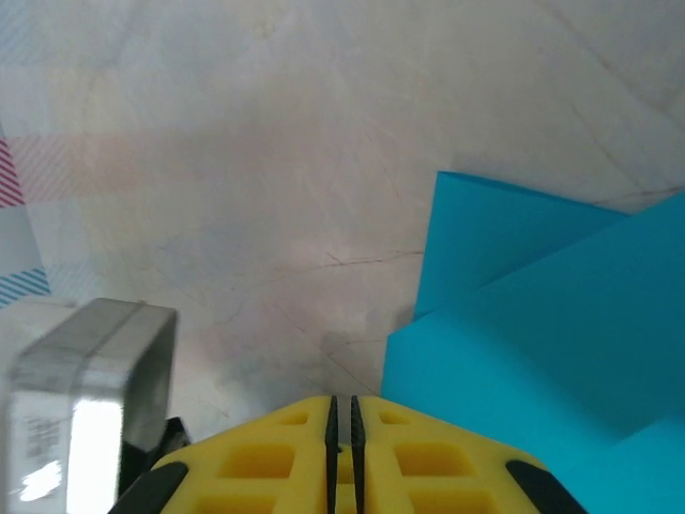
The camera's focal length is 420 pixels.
nearest to cam (the spot at (85,110)|the spot at (621,292))	The spot at (621,292).
measured depth of the spot at (258,251)	18 centimetres.
distance between the spot at (470,46) and the spot at (621,292)	6 centimetres.
proximity winner the spot at (375,447) vs the spot at (204,424)	The spot at (375,447).
more remote of the spot at (176,270) and the spot at (470,46)	The spot at (176,270).
3D dist the spot at (375,447) to the spot at (176,270)	20 centimetres.
Euclidean distance the spot at (204,424) to the spot at (258,251)	16 centimetres.
